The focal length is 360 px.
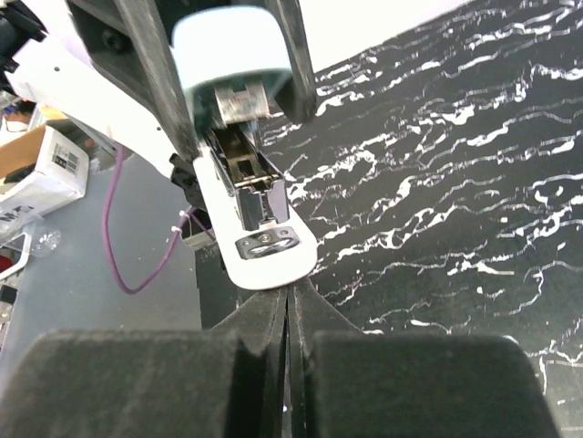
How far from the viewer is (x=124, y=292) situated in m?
0.555

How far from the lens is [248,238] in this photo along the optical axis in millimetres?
118

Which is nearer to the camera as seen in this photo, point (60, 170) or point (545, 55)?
point (545, 55)

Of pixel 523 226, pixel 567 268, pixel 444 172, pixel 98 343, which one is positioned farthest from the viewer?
pixel 444 172

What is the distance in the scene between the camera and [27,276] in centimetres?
66.3

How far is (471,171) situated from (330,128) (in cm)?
22.6

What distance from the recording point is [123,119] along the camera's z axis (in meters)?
0.410

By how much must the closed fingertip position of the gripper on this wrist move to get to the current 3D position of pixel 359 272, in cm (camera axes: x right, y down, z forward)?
(8.3, 4.1, 28.5)

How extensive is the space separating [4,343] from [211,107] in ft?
2.350

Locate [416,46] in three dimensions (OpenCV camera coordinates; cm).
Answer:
(21.2, -30.0, 60.3)

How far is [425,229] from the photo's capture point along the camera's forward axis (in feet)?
1.418

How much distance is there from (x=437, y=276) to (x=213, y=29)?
38.0cm

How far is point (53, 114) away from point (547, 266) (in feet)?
3.089

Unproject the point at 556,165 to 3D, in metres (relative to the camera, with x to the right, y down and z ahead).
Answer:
(0.310, -0.067, 0.415)

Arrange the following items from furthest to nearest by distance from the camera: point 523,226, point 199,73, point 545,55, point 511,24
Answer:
point 511,24 → point 545,55 → point 523,226 → point 199,73

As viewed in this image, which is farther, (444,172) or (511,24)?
(511,24)

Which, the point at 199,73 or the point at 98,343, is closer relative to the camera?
the point at 98,343

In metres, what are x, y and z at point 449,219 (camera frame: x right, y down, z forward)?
(0.190, -0.004, 0.429)

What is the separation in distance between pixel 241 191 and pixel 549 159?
452 mm

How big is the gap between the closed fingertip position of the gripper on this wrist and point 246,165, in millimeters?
53

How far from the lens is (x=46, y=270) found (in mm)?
653

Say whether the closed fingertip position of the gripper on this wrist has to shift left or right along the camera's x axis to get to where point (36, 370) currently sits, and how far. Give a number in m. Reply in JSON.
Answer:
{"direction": "left", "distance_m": 0.021}

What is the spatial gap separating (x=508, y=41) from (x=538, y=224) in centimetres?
32.0

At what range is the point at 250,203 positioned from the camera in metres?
0.115

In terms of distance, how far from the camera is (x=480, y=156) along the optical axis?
1.496 feet

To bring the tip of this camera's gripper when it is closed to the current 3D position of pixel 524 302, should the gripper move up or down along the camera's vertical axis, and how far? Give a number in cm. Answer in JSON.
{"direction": "down", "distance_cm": 6.1}

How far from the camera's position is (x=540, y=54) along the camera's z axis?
504mm
